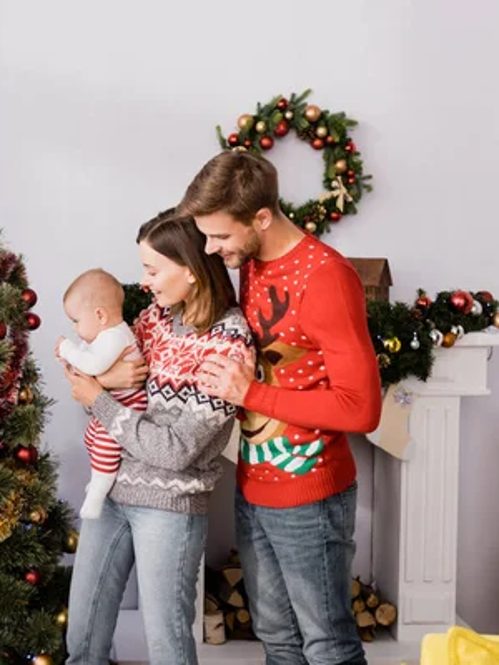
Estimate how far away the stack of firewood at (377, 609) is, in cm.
292.2
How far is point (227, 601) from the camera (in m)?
2.93
